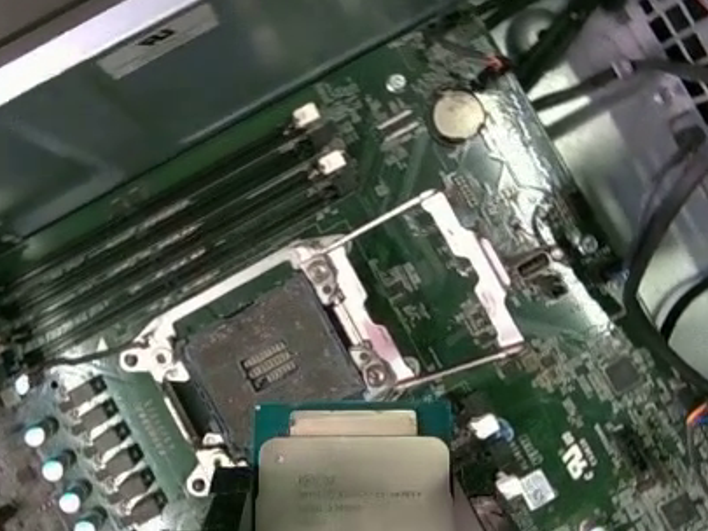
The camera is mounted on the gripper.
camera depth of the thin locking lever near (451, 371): 28.1 cm
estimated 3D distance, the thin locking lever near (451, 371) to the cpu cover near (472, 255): 4.7 cm
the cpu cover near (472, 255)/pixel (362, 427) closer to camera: pixel (362, 427)
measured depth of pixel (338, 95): 27.8 cm
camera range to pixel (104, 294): 27.1 cm
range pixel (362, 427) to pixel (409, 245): 12.9 cm
